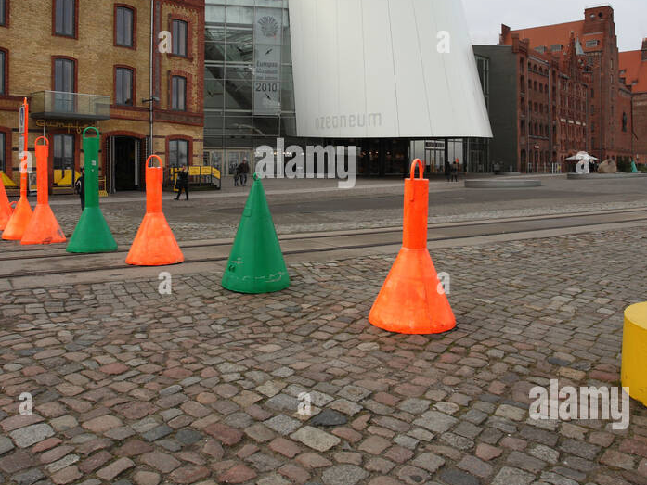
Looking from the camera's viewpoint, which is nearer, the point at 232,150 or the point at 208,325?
the point at 208,325

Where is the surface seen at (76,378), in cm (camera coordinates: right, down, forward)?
(-163, 89, 378)

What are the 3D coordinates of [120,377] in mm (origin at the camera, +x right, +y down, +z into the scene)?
(-1349, 890, 3804)

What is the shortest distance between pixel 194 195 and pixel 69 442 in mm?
24834

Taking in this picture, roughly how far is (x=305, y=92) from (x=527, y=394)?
1731 inches

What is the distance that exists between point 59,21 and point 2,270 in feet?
76.1

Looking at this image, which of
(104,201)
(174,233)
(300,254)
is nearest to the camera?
(300,254)

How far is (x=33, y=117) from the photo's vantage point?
25590mm

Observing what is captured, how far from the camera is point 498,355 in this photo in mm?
4308

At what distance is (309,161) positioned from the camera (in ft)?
157

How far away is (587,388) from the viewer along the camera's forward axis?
3.70m

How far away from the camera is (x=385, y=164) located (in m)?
51.7

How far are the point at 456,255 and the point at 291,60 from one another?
4044 cm

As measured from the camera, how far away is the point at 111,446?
9.51ft

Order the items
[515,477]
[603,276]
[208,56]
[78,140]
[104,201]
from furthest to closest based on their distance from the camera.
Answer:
[208,56] > [78,140] > [104,201] > [603,276] > [515,477]

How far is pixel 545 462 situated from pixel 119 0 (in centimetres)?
3106

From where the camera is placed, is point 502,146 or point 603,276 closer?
point 603,276

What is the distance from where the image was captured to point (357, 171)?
5368 cm

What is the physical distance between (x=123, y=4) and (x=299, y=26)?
19.7 meters

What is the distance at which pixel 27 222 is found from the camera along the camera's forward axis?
10.5m

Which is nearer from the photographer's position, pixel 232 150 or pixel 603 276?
pixel 603 276

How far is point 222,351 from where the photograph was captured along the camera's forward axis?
171 inches

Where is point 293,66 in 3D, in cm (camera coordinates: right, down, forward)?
(-246, -1449, 4592)
